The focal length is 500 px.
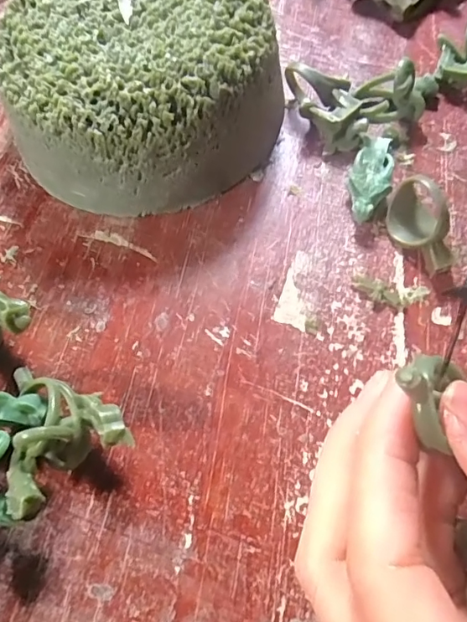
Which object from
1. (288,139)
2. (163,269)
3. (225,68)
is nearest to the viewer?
(225,68)

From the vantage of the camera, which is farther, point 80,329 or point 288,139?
point 288,139

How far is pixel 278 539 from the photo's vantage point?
150mm

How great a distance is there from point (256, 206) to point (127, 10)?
0.271 ft

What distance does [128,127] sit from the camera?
16.0 centimetres

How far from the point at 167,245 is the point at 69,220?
0.134ft

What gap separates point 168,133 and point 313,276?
7.1 centimetres

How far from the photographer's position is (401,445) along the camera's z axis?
0.111 m

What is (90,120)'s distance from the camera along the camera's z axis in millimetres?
160

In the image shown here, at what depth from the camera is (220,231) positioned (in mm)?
190

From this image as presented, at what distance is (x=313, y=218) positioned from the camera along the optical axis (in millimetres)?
191

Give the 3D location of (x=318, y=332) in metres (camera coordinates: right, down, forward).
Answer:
(0.029, 0.007, 0.173)

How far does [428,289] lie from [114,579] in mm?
135

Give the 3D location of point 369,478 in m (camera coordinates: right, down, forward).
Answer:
(0.028, 0.035, 0.108)

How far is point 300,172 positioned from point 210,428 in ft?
0.345

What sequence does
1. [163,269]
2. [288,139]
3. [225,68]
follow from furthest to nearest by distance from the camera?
[288,139] > [163,269] > [225,68]

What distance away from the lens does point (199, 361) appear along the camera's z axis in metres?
0.170

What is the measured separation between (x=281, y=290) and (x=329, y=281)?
17 millimetres

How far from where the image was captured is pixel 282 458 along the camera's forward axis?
0.158 meters

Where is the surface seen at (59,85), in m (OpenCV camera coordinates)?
(-0.058, -0.075, 0.162)

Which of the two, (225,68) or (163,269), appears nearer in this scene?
(225,68)

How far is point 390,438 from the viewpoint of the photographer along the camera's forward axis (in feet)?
0.365

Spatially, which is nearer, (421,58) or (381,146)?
(381,146)
